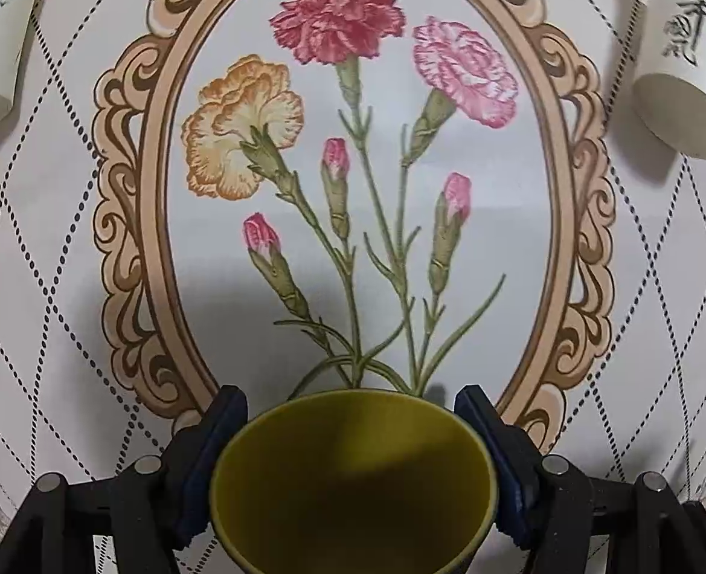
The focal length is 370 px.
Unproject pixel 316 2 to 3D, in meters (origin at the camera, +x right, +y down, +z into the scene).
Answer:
(-0.014, -0.108, 0.110)

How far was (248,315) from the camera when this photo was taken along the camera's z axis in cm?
12.6

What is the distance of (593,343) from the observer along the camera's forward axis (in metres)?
0.132

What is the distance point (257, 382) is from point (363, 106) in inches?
4.13

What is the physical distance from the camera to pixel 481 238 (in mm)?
123

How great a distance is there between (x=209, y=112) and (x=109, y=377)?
0.369ft

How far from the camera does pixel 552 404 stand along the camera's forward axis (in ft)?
0.449

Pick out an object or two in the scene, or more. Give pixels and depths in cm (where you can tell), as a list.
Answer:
- dark green cup (352, 522)
- round table (62, 219): 11.8 cm

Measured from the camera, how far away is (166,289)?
0.406ft

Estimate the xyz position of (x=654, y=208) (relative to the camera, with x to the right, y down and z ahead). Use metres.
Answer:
(0.136, -0.035, 0.124)

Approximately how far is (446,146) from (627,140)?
8.9 cm

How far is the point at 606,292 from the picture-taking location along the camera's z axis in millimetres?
130

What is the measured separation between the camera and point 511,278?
126 mm

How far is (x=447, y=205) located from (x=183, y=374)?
0.115 meters

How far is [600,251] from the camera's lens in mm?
127
